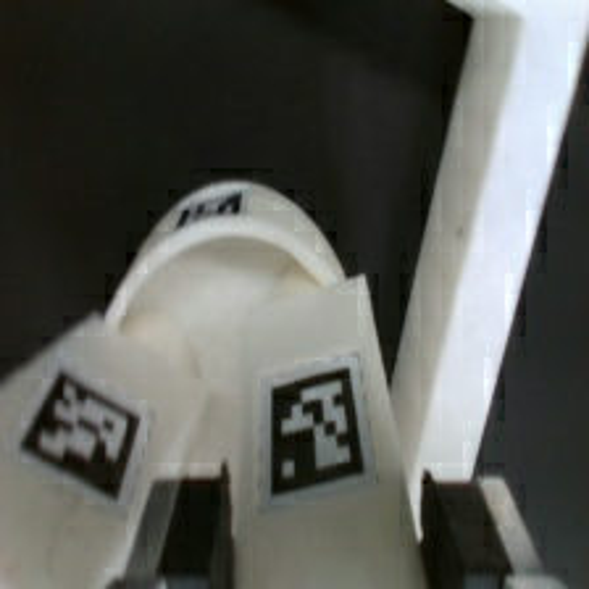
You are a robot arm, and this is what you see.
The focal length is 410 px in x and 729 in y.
Please report the distance between the lens and the point at 9,198.
The point at 9,198 sits about 14.2 cm away.
Is the distance from the camera to the point at 516,227 greater than the distance to the point at 387,379? (yes/no)
No
i need the depth for the point at 574,56
11.8 cm.
Along the viewing direction, how far away is the point at 414,169?
The depth is 15.2 cm.
Say the depth of the point at 400,358.
16.0 cm.
I'd like to know the distance between the point at 516,227 and the point at 69,43.
Roughly 14.4 cm.
In the actual world, the point at 400,358 is how far from the point at 9,198?
They're about 14.3 cm apart.
